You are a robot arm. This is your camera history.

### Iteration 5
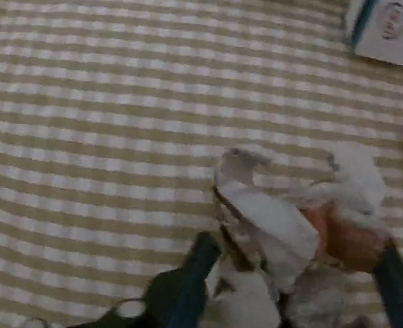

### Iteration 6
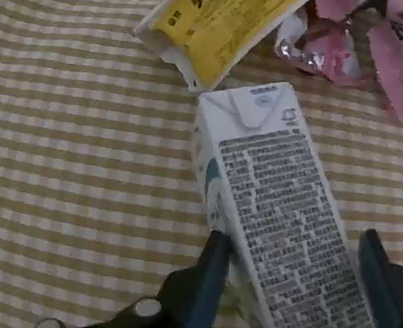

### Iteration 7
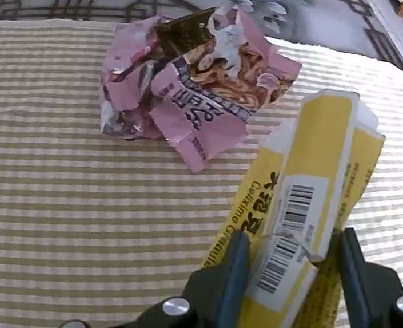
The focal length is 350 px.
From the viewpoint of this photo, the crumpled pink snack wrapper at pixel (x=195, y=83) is 25 cm away.
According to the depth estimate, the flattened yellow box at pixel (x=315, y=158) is 12 cm from the camera.
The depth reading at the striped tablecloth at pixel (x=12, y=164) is 25 cm.
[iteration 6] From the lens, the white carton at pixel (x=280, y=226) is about 12 cm away.
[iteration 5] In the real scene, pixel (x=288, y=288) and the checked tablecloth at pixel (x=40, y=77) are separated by 14 cm, point to point.
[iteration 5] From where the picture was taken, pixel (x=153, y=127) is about 15 cm away.
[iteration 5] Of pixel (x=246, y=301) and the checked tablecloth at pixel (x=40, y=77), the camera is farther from the checked tablecloth at pixel (x=40, y=77).
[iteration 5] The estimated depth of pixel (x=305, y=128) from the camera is 16 cm.
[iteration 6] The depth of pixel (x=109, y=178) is 17 cm.
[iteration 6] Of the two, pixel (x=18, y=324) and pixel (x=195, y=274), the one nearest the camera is pixel (x=195, y=274).
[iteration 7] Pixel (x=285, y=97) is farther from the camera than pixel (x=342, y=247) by 23 cm.
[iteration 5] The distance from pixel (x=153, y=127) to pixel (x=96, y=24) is 7 cm.
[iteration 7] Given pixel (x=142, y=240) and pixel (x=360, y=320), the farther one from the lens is pixel (x=142, y=240).
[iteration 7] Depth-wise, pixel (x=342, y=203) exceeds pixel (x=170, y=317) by 4 cm.
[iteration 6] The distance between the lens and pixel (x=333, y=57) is 19 cm.
